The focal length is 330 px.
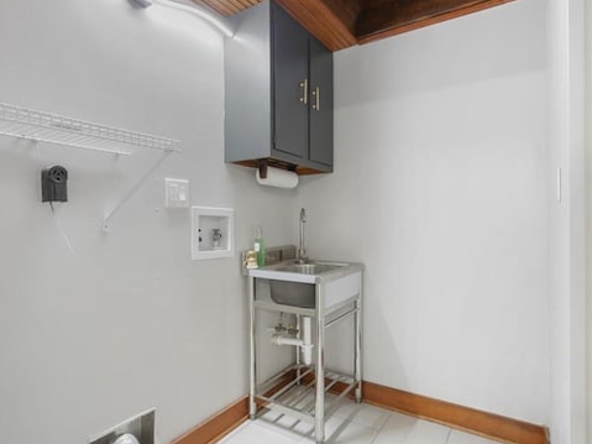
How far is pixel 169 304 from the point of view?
1474mm

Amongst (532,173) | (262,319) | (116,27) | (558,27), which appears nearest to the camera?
(558,27)

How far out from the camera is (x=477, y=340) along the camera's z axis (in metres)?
1.83

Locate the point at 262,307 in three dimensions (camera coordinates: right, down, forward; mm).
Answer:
(-193, 482, 1841)

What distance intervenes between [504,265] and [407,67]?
1242 millimetres

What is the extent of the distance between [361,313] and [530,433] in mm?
988

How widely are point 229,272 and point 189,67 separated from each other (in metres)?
1.07

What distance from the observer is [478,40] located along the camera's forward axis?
71.6 inches

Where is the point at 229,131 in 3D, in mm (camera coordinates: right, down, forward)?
(-360, -480, 1734)

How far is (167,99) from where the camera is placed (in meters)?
1.46

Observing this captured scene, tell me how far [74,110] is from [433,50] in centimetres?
185

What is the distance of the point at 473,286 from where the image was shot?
1.84 meters

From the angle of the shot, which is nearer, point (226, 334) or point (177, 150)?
point (177, 150)

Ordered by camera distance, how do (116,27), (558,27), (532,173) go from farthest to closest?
1. (532,173)
2. (116,27)
3. (558,27)

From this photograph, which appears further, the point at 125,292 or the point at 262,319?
the point at 262,319

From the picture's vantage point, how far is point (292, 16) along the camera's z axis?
1.78 metres

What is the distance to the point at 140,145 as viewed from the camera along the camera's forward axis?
1237mm

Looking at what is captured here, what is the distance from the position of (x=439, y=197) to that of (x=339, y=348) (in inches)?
45.8

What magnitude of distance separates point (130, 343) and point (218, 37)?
1545mm

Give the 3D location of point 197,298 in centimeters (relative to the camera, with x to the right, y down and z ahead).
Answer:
(-50, 38, 161)

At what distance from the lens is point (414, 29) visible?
197 centimetres

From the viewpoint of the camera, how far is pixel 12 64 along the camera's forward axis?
3.24 feet

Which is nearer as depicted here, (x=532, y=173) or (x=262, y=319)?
(x=532, y=173)
